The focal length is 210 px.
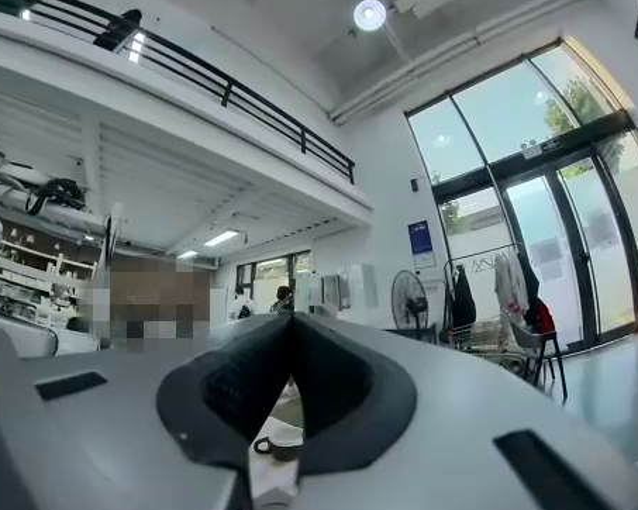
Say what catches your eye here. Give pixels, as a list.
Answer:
- mezzanine railing [58, 9]

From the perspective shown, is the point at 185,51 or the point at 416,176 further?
the point at 416,176

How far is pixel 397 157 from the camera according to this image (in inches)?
135.74

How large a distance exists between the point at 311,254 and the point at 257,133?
2.84 meters

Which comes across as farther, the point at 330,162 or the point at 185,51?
the point at 330,162

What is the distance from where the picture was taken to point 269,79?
2.77m

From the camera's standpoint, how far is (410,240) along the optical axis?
3.19 m

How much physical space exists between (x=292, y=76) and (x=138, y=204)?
367.3cm

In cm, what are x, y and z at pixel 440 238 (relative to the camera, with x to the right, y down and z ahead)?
(174.5, -18.3, 291.7)

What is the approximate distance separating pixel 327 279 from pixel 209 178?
2288 mm

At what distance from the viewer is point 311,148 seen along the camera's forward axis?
124.86 inches

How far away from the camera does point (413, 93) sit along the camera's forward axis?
3.29 m

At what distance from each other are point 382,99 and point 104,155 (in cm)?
462.8

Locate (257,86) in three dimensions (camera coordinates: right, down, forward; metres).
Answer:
(-0.917, -2.550, 2.537)

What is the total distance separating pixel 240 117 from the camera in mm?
1702

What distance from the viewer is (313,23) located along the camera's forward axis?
8.276 feet

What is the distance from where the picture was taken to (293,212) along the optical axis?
3629 millimetres
